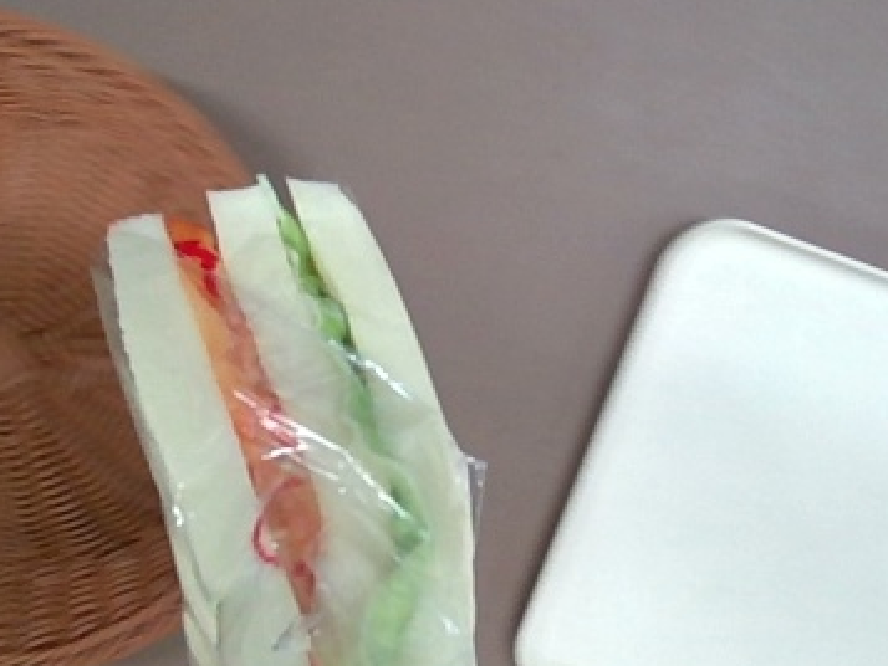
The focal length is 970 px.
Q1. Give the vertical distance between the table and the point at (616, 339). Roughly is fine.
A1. 0 cm

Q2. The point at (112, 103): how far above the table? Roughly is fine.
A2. 5 cm

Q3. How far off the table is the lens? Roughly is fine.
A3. 46 cm

